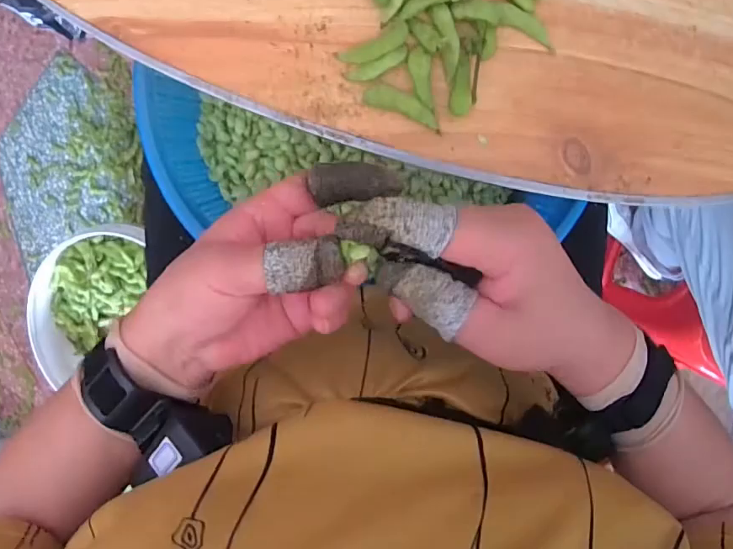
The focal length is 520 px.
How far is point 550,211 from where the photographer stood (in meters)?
0.44

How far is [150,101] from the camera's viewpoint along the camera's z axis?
406mm

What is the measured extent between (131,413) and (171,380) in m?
0.03

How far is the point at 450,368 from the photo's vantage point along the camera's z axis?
313 mm

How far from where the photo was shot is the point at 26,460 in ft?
0.81

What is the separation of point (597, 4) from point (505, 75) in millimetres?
83

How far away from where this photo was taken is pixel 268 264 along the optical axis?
228 millimetres

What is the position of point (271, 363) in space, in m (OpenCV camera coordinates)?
(-0.057, 0.056, 0.316)

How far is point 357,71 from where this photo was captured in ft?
0.86

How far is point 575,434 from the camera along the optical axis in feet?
0.84

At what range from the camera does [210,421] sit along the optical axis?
247 mm

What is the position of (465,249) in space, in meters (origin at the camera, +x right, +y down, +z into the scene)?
(0.042, -0.010, 0.216)

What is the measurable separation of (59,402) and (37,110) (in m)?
1.06

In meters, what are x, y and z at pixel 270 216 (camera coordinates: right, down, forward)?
(-0.049, -0.030, 0.262)

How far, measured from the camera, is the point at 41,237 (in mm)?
1049
